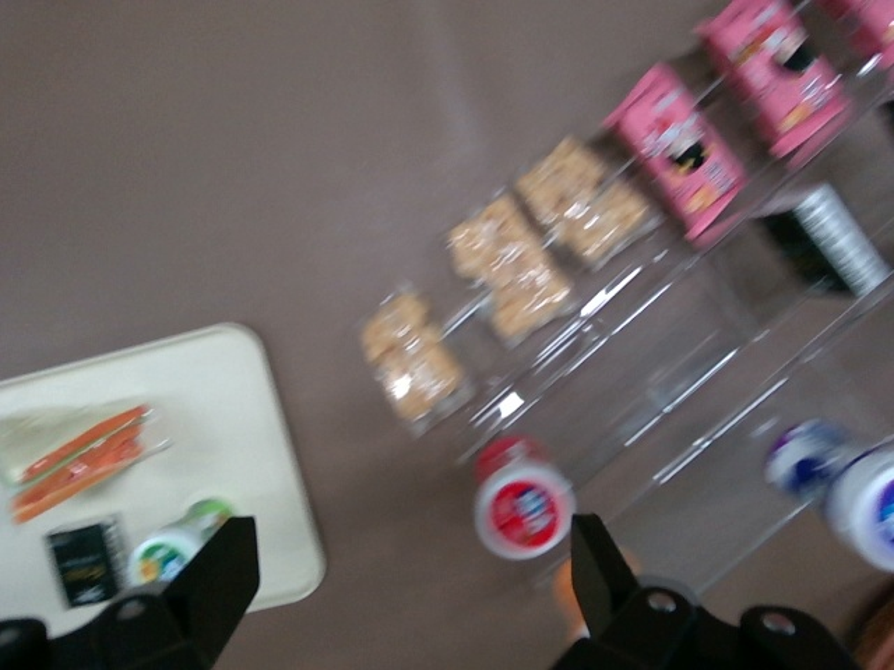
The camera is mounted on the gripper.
(1) Does the red-lidded bottle lie closer than 40 cm to the tips of the claw?
Solution: yep
(2) What side-to-side motion aligns the claw with the tray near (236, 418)? Reply in plain English.
Solution: About 19.2 cm left, I think.
(3) How far is the tray from me, looking through this camera? Reply in plain English.
Solution: That's 49.7 cm.
